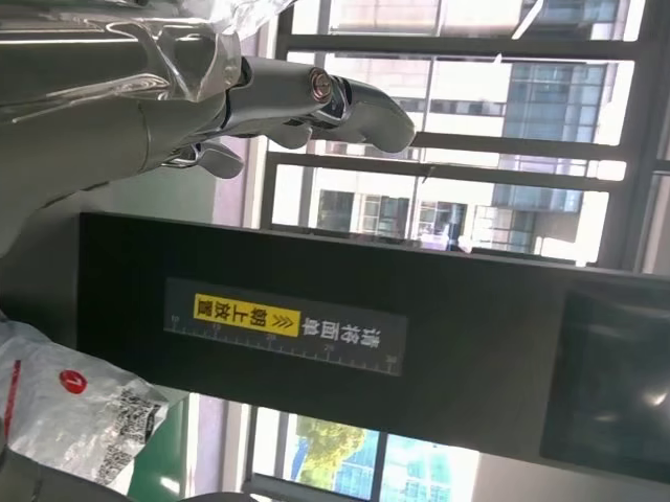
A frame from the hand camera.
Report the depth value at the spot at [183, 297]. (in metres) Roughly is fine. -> 0.36 m
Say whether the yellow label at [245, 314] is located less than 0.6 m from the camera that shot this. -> yes
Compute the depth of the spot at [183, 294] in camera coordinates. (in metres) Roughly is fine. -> 0.36 m
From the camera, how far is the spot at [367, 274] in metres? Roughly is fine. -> 0.33 m
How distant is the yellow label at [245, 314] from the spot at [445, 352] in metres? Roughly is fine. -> 0.15 m
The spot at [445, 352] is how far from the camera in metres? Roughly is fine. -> 0.33 m
